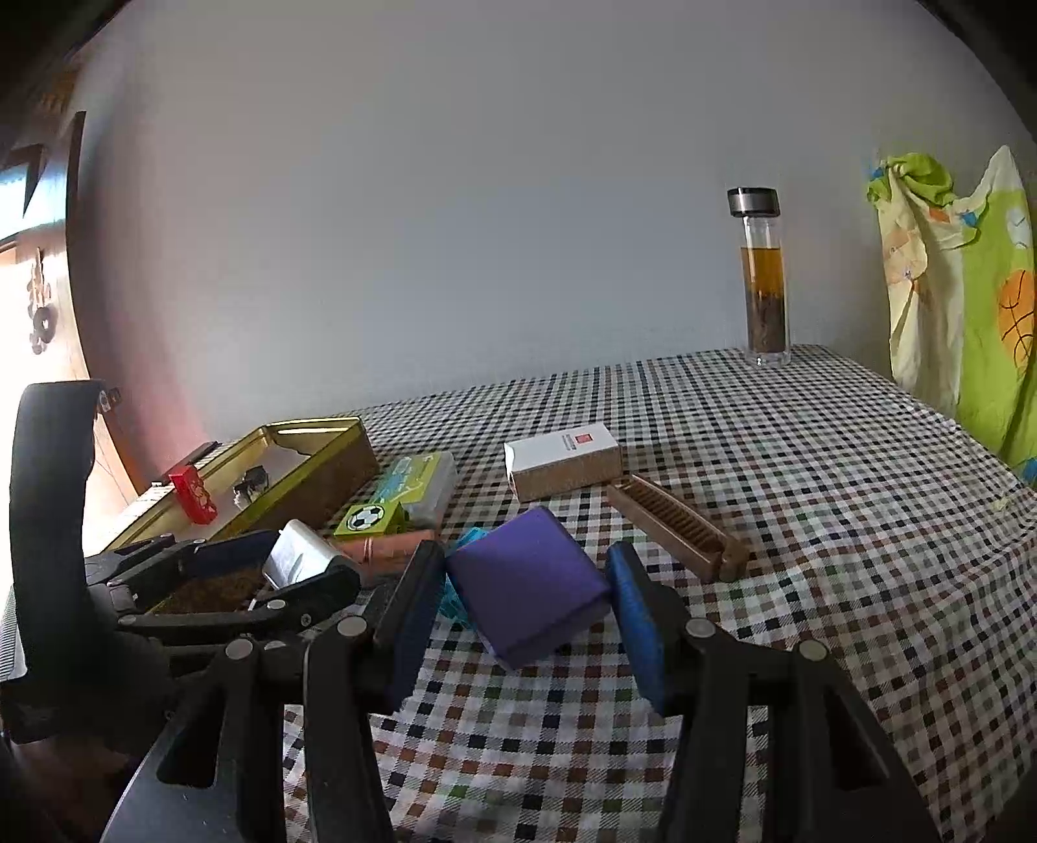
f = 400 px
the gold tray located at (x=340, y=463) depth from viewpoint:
31 cm.
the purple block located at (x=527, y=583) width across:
4 cm.
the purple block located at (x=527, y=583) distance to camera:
11 cm.
